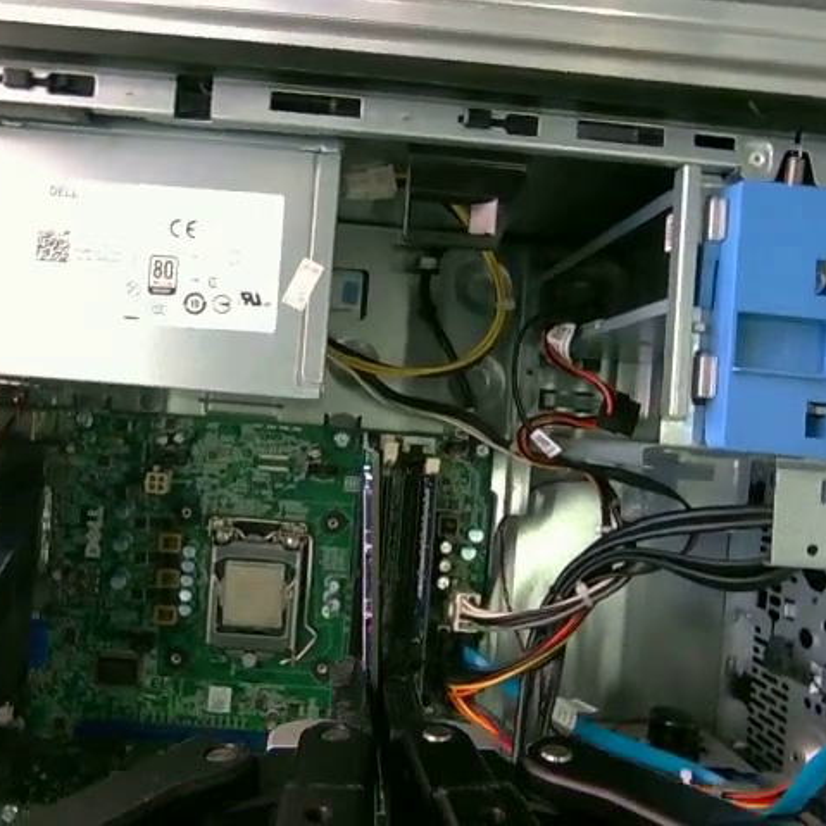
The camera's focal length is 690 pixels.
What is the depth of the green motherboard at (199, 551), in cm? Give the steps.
Physical size ≈ 15.9 cm
Endpoints: (188, 727), (208, 417)
Size in the image = √((208 − 188)² + (727 − 417)²) = 311 px
Depth = focal length × physical size / size in the image = 690 × 15.9 / 311 = 35.3 cm
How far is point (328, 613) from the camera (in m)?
0.350
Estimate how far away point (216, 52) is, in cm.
19.2
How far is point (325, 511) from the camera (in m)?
0.351
